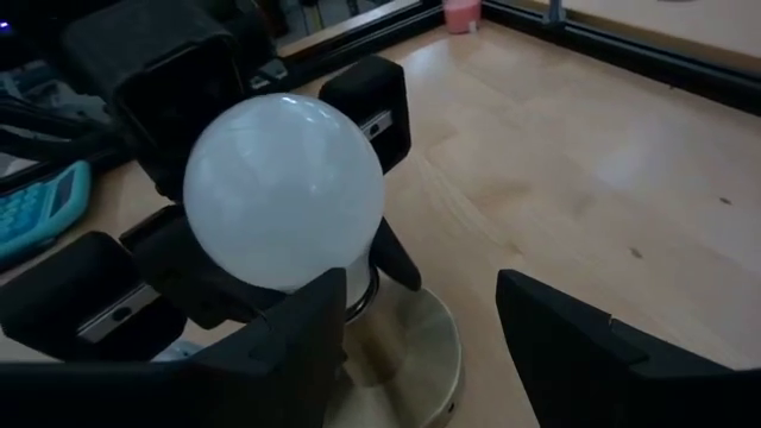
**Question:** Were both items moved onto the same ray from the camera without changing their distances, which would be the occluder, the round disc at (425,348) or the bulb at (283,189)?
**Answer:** the bulb

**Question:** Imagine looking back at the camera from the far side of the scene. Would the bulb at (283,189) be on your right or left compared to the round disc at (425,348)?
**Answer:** right

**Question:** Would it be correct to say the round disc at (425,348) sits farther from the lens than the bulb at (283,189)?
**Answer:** yes

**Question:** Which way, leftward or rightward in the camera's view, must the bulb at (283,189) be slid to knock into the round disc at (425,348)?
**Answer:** rightward

